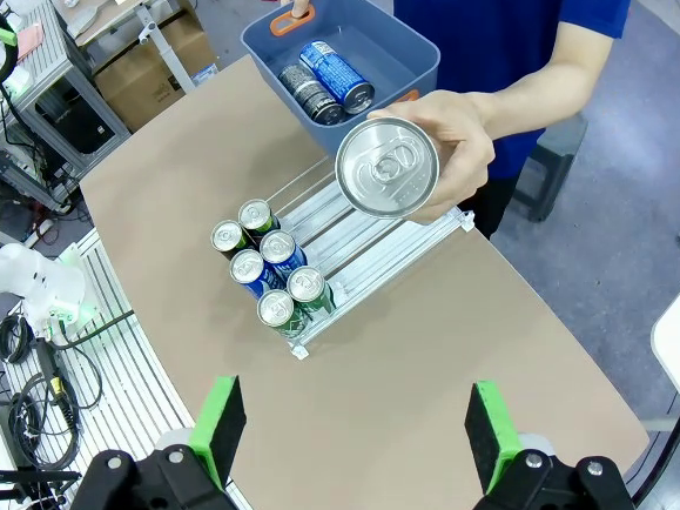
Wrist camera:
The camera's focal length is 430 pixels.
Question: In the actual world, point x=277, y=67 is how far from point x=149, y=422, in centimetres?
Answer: 75.1

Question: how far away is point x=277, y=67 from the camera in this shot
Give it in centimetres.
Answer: 64.0

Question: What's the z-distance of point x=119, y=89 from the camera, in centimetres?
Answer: 171.9

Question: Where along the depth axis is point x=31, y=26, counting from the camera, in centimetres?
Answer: 150.0

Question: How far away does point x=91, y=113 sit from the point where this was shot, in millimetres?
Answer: 1903

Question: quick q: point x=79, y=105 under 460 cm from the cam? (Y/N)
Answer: Y

